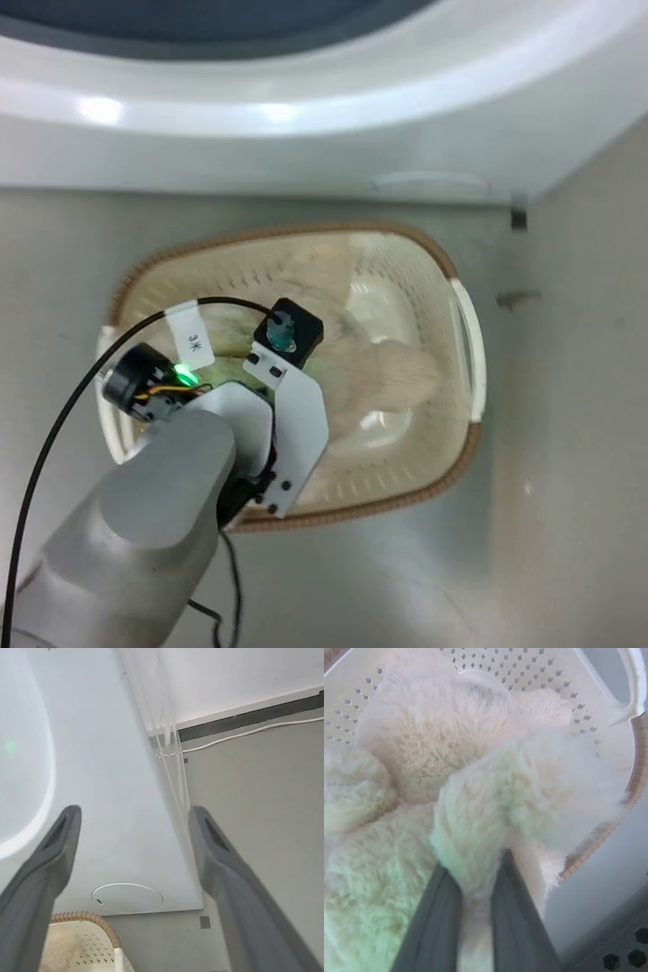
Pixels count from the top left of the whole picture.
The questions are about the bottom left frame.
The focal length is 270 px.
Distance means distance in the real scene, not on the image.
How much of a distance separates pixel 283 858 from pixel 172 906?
227 mm

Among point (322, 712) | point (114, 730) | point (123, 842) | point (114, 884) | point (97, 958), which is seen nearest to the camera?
point (114, 730)

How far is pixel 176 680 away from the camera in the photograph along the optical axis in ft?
2.336

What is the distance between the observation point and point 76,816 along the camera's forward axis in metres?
0.099

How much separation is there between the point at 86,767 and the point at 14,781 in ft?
0.331

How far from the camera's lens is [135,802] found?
0.270 m

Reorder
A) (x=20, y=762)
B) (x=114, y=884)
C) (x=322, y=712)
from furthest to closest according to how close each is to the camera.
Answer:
1. (x=322, y=712)
2. (x=114, y=884)
3. (x=20, y=762)

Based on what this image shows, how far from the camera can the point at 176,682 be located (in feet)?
2.350

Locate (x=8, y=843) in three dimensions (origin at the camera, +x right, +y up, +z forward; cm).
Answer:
(-20.8, -4.6, 34.1)

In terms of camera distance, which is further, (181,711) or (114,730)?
(181,711)

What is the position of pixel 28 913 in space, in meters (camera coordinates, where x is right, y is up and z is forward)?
(-0.033, -0.025, 0.063)

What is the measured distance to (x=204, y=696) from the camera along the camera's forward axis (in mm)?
749

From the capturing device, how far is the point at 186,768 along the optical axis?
765 millimetres

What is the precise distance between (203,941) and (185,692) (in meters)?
0.609

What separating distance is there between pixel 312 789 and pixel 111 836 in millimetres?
488

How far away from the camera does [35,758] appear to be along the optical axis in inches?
9.87

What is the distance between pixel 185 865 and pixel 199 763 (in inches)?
18.07

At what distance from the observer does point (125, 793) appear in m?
0.261

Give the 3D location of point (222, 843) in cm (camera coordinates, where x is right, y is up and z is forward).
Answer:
(2.0, -1.1, 9.4)

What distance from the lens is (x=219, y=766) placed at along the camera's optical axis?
73.4cm

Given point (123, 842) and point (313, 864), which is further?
point (313, 864)

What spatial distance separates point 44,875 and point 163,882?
0.330 metres

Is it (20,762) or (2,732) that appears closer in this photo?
(2,732)
